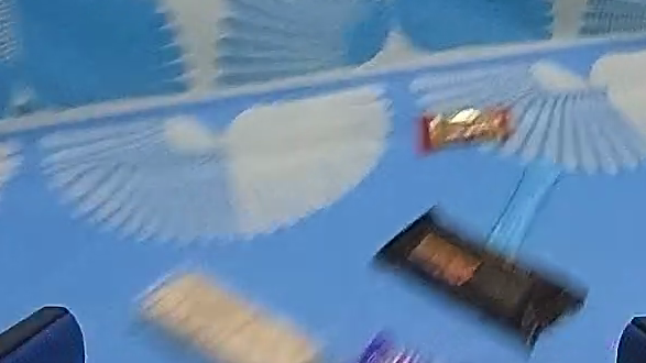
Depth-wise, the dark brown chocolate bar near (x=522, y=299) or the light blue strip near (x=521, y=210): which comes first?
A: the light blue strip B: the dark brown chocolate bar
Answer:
B
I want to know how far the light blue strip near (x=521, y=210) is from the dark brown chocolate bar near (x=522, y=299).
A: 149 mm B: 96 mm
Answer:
B
